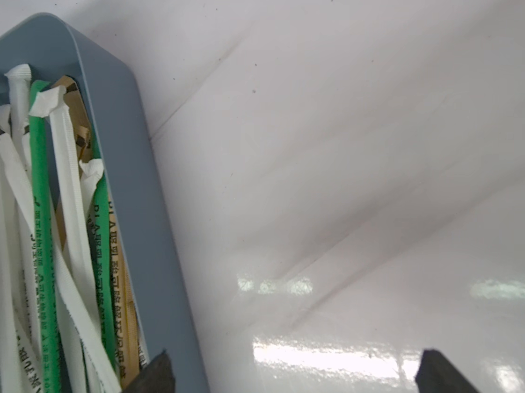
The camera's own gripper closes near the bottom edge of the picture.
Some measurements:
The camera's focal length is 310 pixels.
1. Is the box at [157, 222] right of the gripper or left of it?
Left.
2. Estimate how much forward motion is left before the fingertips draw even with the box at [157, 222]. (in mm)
Around 86 millimetres.
